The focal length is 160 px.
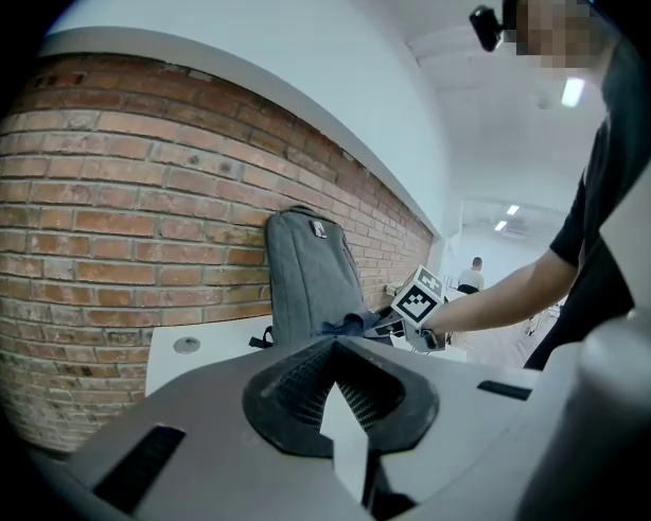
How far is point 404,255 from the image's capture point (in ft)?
4.28

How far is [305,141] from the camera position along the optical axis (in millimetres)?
479

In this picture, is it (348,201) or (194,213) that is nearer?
(194,213)

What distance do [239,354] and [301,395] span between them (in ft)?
1.12

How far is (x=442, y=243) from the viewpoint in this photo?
1925 mm

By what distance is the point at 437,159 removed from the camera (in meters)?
1.17

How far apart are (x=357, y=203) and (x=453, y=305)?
61.5 cm

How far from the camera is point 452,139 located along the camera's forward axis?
1.75m

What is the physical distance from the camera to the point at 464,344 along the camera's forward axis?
5.397 feet

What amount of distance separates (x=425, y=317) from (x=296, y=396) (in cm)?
24.5

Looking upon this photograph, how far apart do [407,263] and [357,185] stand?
1.02 meters

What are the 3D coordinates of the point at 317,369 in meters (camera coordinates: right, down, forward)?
(-0.005, 0.066, 0.086)

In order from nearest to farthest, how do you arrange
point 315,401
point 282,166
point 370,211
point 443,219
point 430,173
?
point 315,401, point 282,166, point 370,211, point 430,173, point 443,219

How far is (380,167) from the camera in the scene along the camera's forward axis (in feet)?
2.02

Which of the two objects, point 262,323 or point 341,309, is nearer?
point 341,309

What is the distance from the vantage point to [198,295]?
36.6 centimetres

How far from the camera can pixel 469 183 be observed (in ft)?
5.62

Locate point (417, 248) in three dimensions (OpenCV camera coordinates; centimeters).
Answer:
(97.3, -12.4, 154.7)

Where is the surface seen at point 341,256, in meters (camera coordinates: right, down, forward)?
(0.047, -0.012, 0.457)

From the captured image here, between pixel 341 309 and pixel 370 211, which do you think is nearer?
pixel 341 309

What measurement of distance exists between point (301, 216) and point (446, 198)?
2185 mm

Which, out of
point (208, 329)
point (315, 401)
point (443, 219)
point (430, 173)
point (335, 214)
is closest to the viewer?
point (315, 401)

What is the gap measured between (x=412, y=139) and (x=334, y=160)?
60.5cm
